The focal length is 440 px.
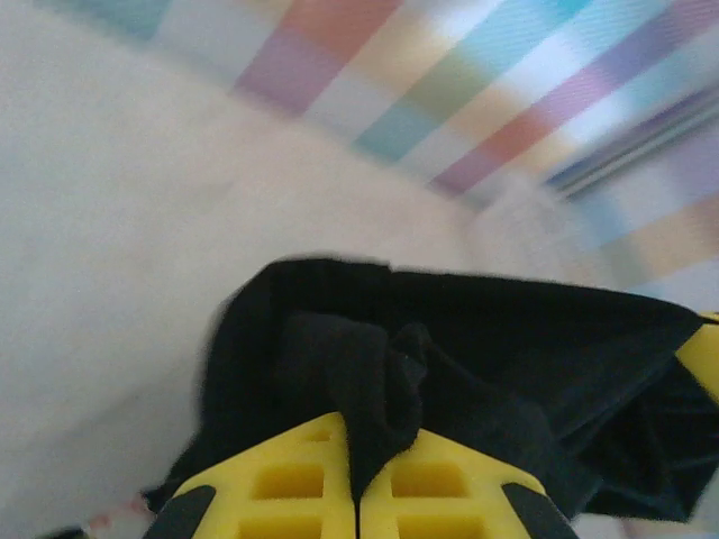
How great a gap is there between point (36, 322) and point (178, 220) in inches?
4.88

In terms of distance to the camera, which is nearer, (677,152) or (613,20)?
(613,20)

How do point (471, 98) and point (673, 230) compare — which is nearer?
point (471, 98)

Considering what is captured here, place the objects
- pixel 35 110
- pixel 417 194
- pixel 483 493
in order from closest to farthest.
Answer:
pixel 483 493, pixel 35 110, pixel 417 194

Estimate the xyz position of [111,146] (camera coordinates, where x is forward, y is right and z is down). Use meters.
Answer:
(0.329, -0.181, -0.094)

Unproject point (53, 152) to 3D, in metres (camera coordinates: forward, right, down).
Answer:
(0.296, -0.203, -0.081)

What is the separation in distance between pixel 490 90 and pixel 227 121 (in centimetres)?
33.0

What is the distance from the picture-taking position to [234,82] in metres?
0.459

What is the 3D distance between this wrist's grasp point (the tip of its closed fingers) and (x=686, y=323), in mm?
195

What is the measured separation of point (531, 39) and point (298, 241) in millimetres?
352

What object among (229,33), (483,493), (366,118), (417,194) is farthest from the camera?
(417,194)

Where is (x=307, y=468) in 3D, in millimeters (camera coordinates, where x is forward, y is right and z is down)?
(70, -7, 32)

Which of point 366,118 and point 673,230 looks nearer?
point 366,118

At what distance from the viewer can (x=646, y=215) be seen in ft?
2.349

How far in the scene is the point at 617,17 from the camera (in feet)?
1.603

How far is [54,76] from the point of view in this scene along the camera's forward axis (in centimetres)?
32.1

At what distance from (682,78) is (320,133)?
0.515 m

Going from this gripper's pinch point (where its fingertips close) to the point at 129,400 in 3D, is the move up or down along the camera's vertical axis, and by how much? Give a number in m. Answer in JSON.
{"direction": "down", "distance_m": 0.042}

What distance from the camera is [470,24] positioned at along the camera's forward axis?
457mm

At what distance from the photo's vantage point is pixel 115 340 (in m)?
0.271

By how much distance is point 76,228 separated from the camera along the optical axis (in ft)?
0.933

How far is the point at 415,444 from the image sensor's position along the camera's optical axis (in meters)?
0.075

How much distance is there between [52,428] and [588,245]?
79.2cm

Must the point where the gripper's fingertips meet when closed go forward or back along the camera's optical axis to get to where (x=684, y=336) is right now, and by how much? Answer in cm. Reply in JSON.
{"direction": "forward", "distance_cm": 11.4}

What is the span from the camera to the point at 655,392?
23.9 cm

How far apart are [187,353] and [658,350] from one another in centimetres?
27.1

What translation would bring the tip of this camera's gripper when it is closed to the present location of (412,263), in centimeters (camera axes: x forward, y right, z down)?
(45.0, 7.2, -4.5)
